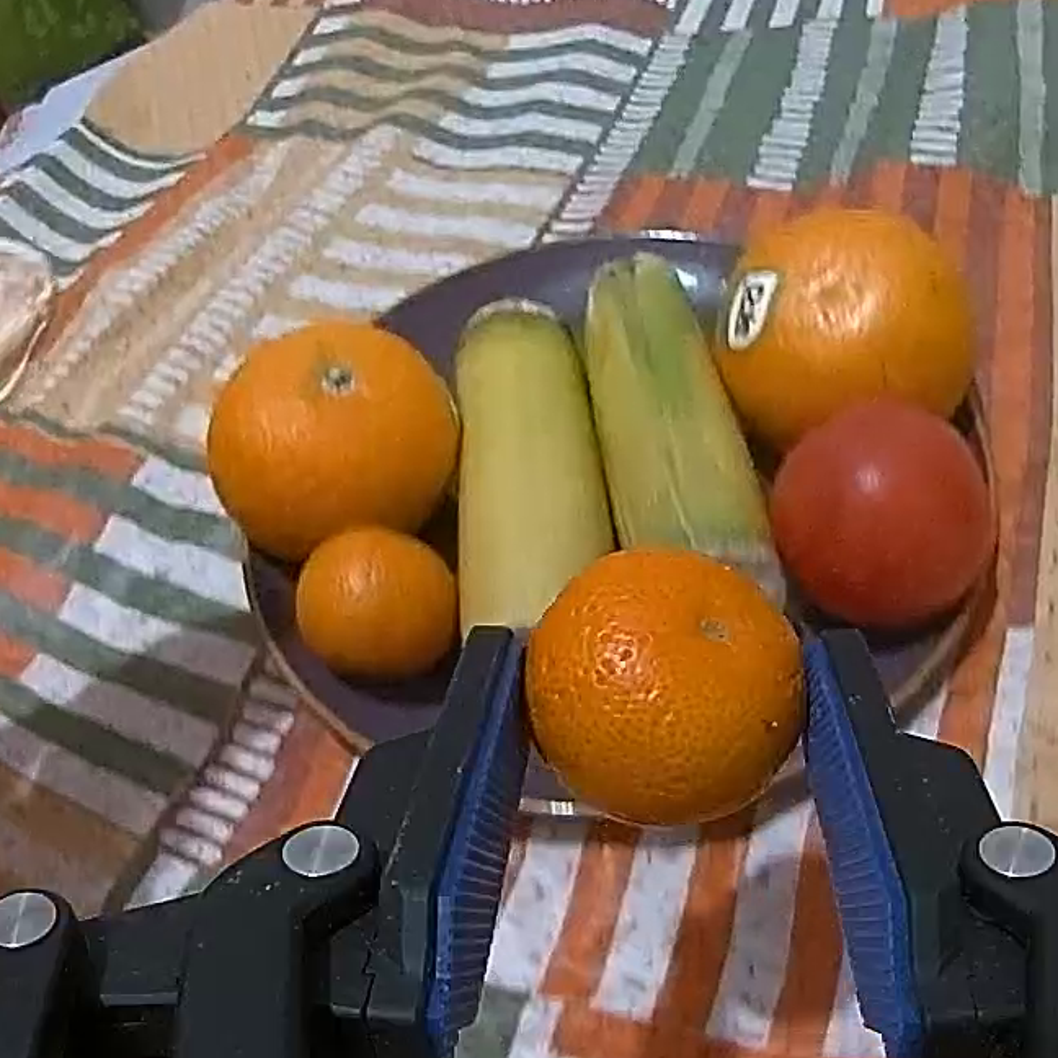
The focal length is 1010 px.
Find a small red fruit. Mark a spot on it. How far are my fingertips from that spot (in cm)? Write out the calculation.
Where the fingertips would meet: pixel (665, 697), depth ≈ 12.9 cm
Small red fruit: pixel (880, 510), depth ≈ 20.2 cm
Ahead = object depth − fingertip depth = 20.2 − 12.9 = 7.3 cm
Right of the fingertips ≈ 4.5 cm
Down from the fingertips ≈ -1.8 cm
Distance = √(ahead² + right² + down²) = √(7.3² + 4.5² + (-1.8)²) = 8.8 cm
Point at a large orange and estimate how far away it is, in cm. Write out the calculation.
Pixel: (663, 673)
Edges: (526, 686), (802, 686)
Size in the image = 802 − 526 = 276 px
Physical size ≈ 3.1 cm
Distance = focal length × physical size / size in the image = 1010 × 3.1 / 276 = 11.3 cm
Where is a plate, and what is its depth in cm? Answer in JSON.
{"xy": [554, 275], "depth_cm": 31.4}
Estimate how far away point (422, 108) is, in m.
0.433
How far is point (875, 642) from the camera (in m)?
0.217
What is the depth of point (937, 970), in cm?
6.5
